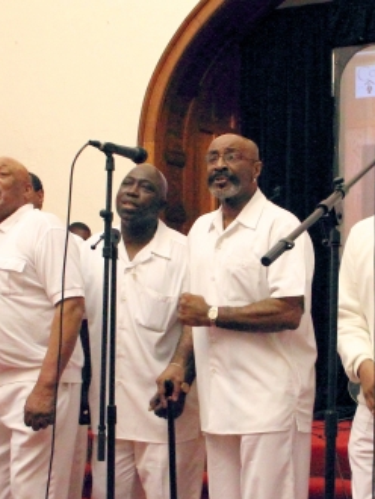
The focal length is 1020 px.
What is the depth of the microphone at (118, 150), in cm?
305.7
